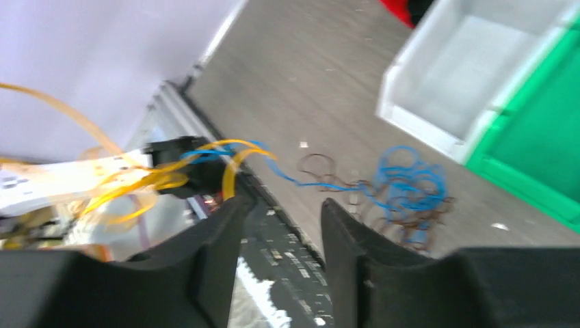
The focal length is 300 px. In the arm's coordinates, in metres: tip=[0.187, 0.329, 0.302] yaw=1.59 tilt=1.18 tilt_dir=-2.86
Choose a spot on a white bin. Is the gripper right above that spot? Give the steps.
White bin: pixel (480, 41)
Spot straight below the gripper: (399, 223)
Offset right in the picture: about 0.118 m
Offset up in the picture: about 0.221 m
Picture right, in the arm's axes = (cos(yaw), sin(yaw)) = (cos(1.59), sin(1.59)) = (-0.019, 1.000)
Picture up, in the arm's axes = (-sin(yaw), cos(yaw)) = (-1.000, -0.019)
Move = offset right * picture right + offset up * picture up = 0.118 * (-0.019, 1.000) + 0.221 * (-1.000, -0.019) = (-0.223, 0.114) m
Goal = tip + move = (0.187, 0.329) + (-0.223, 0.114) = (-0.036, 0.443) m
Distance to move = sqrt((-0.223)^2 + 0.114^2) = 0.250 m
Lined up (within 0.02 m)? 0.250 >= 0.02, so no
